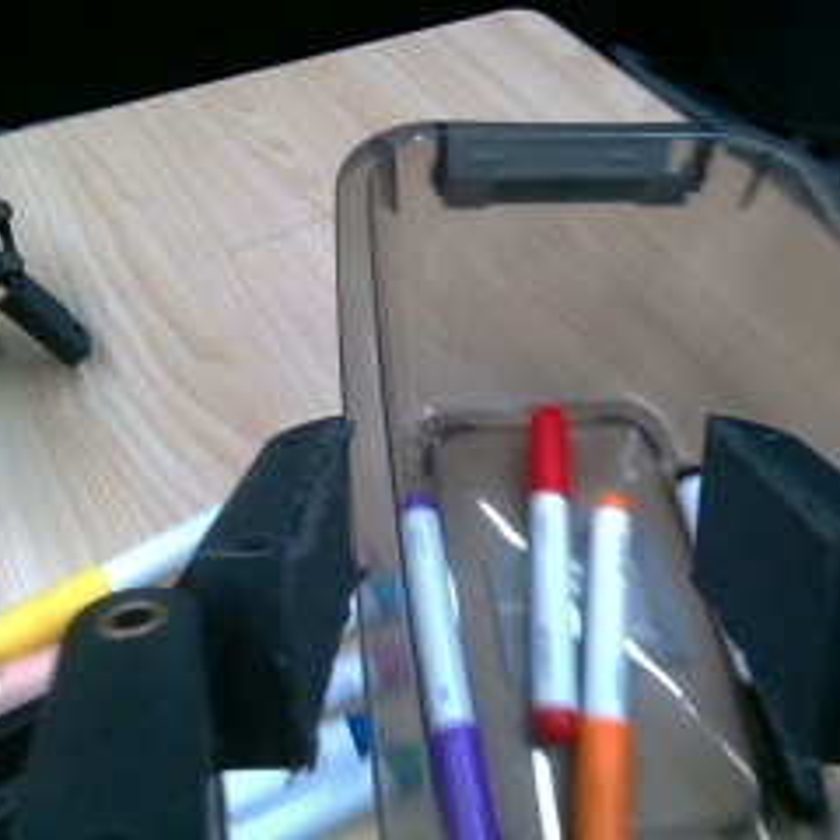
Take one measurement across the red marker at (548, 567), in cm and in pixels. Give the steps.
Physical size ≈ 13.4 cm
Endpoints: (542, 407), (556, 743)
Size in the image = √((556 − 542)² + (743 − 407)²) = 336 px
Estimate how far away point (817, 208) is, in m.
0.247
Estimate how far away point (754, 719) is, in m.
0.260
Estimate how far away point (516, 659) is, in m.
0.274
